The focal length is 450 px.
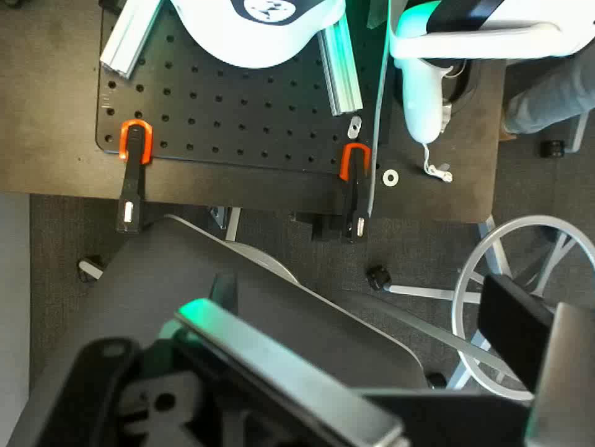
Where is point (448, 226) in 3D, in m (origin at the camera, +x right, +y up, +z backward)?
(0.461, -0.011, -1.421)

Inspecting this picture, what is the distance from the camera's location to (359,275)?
1.353 m

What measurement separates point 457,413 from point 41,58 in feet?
1.544

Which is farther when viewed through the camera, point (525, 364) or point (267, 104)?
point (267, 104)

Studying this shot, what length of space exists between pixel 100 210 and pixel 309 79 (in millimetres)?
862

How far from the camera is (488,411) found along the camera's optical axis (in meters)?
0.092

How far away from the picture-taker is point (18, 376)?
1.053 metres

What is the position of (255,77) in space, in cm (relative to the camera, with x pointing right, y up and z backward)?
(-4.3, 15.0, -46.6)

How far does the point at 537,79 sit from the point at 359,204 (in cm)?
101.6

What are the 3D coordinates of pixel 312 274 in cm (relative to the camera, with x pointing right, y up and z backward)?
(4.2, -14.6, -131.4)

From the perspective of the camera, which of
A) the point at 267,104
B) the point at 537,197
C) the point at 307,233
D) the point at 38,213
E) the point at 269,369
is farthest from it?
the point at 537,197

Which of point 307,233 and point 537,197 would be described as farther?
point 537,197

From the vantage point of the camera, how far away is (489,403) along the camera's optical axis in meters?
0.095

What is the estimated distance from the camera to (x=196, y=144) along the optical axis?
17.92 inches

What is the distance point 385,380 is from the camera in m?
0.568

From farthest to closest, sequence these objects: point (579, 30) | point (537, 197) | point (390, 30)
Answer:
point (537, 197)
point (390, 30)
point (579, 30)

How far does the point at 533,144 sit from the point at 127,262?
4.557ft

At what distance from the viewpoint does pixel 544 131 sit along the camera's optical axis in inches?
58.63

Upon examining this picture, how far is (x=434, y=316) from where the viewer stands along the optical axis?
56.66 inches

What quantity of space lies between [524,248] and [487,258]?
0.940ft

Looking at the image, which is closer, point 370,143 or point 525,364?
point 525,364

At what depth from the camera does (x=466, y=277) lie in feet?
4.040

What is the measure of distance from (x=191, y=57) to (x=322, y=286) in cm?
95.9
